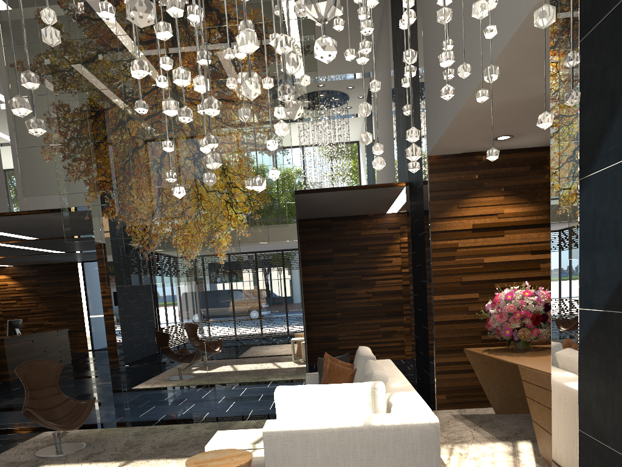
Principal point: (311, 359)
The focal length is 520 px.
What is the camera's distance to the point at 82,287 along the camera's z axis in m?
16.3

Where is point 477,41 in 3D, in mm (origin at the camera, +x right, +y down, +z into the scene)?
(1145, -2180, 3597)

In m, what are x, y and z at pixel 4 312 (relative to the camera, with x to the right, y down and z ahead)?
(-9.61, -1.48, 16.42)

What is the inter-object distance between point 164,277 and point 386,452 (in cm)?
427

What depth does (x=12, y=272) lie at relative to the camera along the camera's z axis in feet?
53.2

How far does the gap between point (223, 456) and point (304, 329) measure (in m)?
4.34

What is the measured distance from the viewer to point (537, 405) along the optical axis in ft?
13.5

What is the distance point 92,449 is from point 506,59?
16.0 feet

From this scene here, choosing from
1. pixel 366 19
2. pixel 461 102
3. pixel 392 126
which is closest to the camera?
pixel 366 19

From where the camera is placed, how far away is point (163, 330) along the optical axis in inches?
290

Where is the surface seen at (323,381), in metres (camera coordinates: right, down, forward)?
(0.12, 0.21, 4.95)

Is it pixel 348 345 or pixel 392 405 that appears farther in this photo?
pixel 348 345

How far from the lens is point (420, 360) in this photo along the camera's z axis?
273 inches

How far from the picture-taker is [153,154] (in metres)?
6.16

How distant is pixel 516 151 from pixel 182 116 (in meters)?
5.16

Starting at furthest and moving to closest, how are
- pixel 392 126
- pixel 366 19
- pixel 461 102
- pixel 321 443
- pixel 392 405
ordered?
1. pixel 392 126
2. pixel 461 102
3. pixel 392 405
4. pixel 321 443
5. pixel 366 19

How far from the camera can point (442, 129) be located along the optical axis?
4.82 meters

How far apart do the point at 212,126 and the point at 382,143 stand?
2260mm

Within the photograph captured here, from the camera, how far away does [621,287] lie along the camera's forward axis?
199cm

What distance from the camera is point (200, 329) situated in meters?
7.35

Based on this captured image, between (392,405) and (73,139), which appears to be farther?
(73,139)

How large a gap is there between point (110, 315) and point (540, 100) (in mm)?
5834

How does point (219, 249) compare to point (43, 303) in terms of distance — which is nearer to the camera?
point (219, 249)
